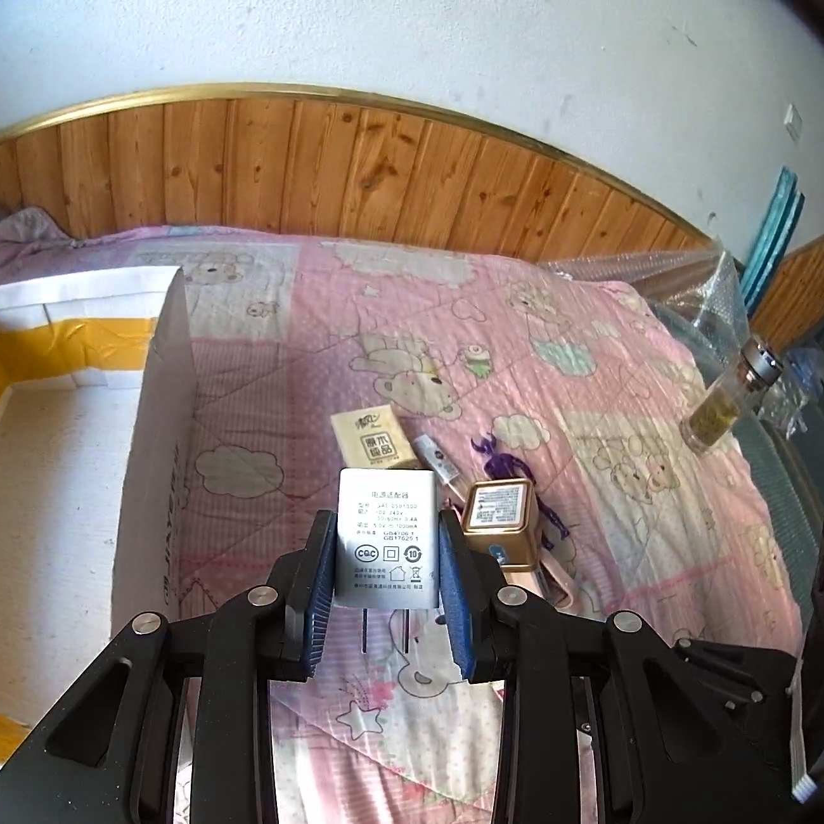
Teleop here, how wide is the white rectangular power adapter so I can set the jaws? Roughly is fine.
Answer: 0.03 metres
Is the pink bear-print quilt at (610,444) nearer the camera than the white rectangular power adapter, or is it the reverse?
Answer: the white rectangular power adapter
